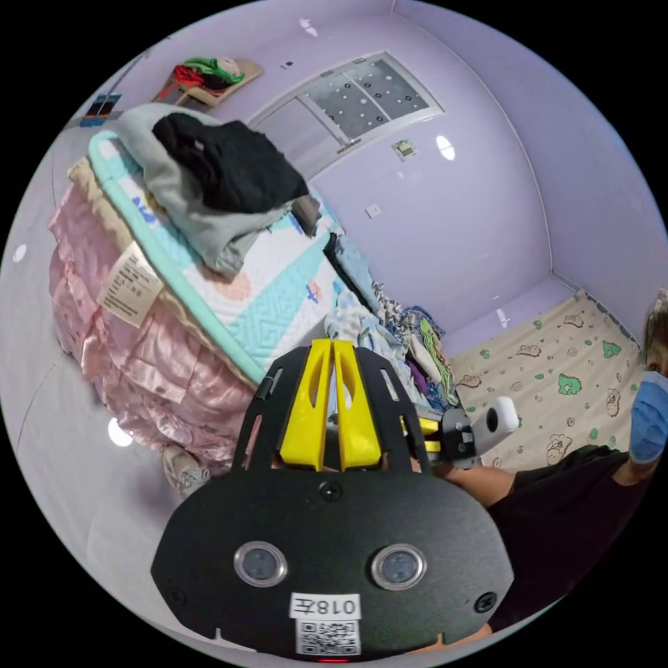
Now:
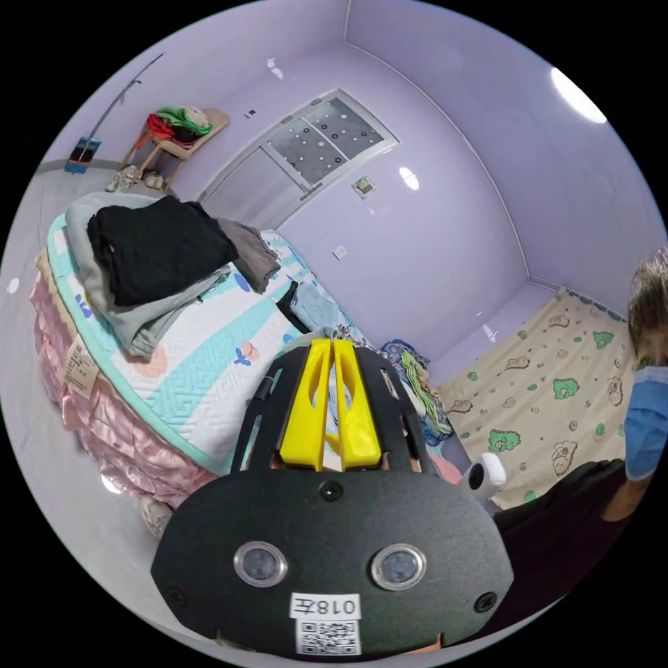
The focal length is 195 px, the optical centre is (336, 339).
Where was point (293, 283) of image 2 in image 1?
[332, 234]
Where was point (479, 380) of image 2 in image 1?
[490, 359]
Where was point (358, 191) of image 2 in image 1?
[398, 152]
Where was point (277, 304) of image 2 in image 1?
[324, 251]
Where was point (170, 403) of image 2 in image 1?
[255, 332]
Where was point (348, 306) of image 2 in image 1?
[374, 266]
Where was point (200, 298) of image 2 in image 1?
[269, 228]
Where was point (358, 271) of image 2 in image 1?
[388, 232]
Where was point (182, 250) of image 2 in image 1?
[266, 172]
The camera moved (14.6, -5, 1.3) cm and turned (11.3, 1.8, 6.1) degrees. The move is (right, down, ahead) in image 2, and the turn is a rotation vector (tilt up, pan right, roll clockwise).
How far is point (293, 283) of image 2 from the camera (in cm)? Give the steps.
Same point in image 1: (332, 234)
Lens distortion: too large to triangulate
Depth by eye: about 108.9 cm
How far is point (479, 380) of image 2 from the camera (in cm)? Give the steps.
Same point in image 1: (490, 359)
Lens distortion: too large to triangulate
Depth by eye: about 167.7 cm
